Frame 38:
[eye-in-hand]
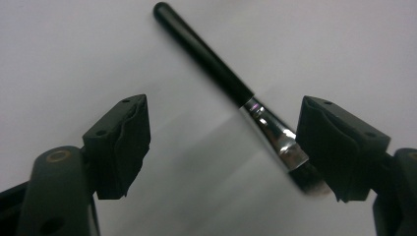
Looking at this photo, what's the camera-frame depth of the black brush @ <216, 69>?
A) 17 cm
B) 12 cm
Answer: B) 12 cm
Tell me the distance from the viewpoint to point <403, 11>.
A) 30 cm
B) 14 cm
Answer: B) 14 cm
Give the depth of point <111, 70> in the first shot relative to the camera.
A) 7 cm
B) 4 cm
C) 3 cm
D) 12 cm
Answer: D) 12 cm
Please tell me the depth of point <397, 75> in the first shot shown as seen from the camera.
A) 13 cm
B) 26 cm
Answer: A) 13 cm
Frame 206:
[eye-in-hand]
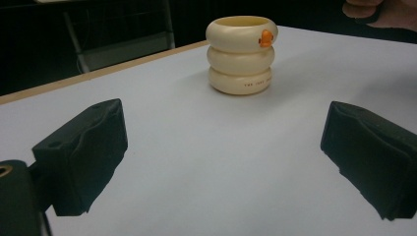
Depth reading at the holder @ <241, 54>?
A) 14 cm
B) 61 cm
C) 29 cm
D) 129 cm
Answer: C) 29 cm
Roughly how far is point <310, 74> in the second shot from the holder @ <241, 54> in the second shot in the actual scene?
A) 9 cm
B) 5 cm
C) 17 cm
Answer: C) 17 cm
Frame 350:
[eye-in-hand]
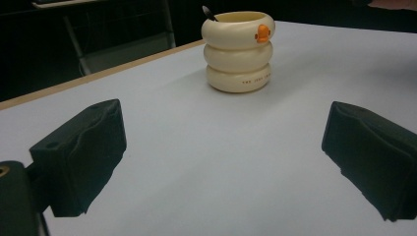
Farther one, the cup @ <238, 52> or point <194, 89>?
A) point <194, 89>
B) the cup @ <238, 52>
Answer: A) point <194, 89>
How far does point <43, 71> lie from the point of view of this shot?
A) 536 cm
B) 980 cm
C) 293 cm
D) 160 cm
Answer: D) 160 cm
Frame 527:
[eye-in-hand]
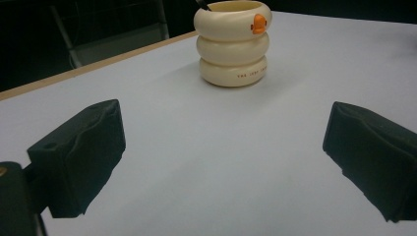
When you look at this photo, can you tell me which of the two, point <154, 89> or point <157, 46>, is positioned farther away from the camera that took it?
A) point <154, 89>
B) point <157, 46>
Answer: B) point <157, 46>
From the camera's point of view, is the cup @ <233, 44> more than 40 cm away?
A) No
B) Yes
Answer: A) No
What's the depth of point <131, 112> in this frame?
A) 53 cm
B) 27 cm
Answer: B) 27 cm
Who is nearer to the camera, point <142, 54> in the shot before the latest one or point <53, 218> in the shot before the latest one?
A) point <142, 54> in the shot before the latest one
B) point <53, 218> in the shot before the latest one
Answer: B) point <53, 218> in the shot before the latest one
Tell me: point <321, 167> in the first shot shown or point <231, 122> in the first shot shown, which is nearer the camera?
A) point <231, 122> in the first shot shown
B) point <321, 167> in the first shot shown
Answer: B) point <321, 167> in the first shot shown
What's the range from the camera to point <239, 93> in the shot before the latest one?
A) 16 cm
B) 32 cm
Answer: B) 32 cm
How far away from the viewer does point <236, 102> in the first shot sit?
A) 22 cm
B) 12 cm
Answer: B) 12 cm
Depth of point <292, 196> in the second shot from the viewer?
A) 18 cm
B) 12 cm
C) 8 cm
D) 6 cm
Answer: A) 18 cm
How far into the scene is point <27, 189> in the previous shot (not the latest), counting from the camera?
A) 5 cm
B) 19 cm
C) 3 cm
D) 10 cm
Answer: A) 5 cm
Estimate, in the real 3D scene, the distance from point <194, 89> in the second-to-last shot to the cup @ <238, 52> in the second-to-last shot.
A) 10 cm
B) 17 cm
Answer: A) 10 cm
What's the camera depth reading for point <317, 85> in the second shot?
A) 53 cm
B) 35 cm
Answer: B) 35 cm
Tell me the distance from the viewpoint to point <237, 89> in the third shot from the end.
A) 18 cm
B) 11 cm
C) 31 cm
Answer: C) 31 cm
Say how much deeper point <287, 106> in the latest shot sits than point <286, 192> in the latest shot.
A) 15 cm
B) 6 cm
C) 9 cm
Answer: C) 9 cm
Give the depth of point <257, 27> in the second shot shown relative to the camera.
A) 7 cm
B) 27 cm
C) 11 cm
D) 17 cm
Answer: B) 27 cm
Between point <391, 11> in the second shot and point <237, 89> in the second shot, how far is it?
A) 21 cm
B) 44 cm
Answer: A) 21 cm
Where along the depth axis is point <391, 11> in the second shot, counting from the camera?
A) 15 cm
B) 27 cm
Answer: B) 27 cm
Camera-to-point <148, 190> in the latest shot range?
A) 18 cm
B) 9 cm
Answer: A) 18 cm
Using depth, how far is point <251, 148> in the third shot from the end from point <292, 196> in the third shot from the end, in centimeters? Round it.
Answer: 7 cm.
